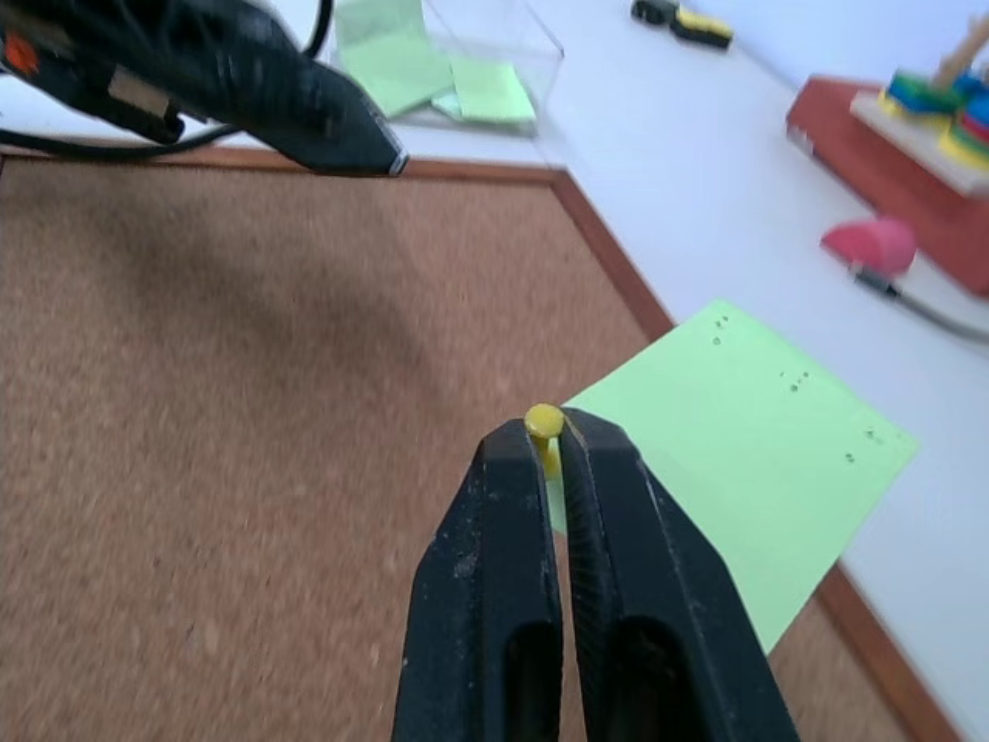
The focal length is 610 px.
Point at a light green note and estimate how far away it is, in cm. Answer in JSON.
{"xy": [778, 462], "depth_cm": 11.9}
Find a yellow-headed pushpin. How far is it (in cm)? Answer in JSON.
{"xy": [544, 421], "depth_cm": 10.1}
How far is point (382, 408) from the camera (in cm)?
20.9
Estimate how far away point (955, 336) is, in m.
0.37
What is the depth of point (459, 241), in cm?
28.8
